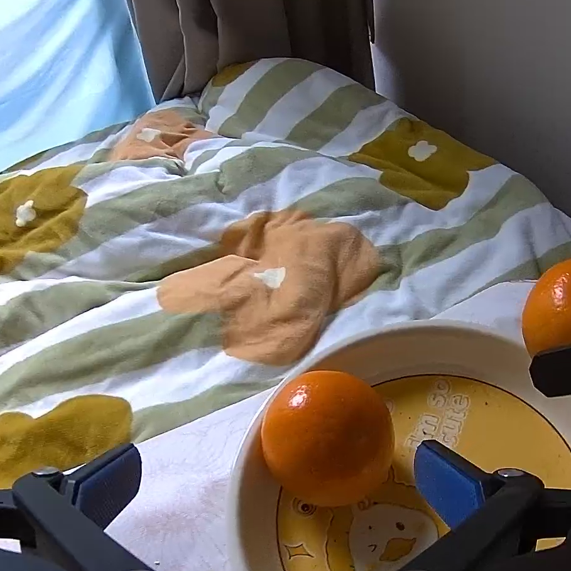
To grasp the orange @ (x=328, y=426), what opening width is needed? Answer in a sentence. From the image, the width of the orange @ (x=328, y=426) is estimated at 6 cm.
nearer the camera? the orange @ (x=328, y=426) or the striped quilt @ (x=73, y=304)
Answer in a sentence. Between the orange @ (x=328, y=426) and the striped quilt @ (x=73, y=304), the one more in the foreground is the orange.
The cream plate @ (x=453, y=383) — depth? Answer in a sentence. The distance between the lens and the cream plate @ (x=453, y=383) is 25 cm.
